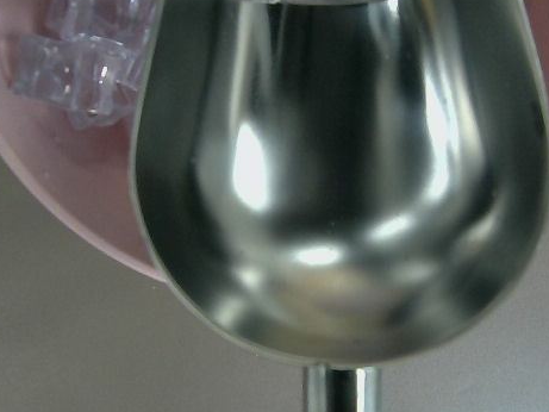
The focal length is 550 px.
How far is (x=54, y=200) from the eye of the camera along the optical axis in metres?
0.161

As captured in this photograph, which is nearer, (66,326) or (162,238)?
(162,238)

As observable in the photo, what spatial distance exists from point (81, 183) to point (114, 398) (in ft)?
0.512

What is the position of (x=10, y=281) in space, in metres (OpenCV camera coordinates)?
(-0.127, 0.036, 0.269)

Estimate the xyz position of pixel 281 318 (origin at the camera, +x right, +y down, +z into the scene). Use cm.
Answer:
(0.2, 2.6, 12.7)

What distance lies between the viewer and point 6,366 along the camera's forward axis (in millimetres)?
281

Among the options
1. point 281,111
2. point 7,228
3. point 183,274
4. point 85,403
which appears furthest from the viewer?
point 85,403

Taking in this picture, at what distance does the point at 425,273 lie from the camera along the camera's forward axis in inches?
5.31

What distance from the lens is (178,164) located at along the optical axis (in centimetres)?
13.4

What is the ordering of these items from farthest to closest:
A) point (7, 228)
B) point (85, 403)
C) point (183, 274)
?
point (85, 403) → point (7, 228) → point (183, 274)

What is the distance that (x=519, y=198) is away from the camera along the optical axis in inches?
5.27

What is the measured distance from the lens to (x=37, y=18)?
0.588ft

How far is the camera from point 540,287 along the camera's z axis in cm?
28.8

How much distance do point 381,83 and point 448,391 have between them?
21.7 centimetres

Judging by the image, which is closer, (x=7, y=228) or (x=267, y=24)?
(x=267, y=24)

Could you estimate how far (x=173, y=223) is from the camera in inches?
5.08

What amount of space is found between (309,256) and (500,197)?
50mm

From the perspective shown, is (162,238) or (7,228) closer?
(162,238)

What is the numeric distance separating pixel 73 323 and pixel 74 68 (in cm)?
14.9

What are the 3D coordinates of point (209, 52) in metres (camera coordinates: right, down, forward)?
(-0.017, -0.040, 0.142)

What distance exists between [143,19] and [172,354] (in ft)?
0.568

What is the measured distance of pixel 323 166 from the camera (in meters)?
0.142

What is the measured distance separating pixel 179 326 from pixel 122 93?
0.452 feet
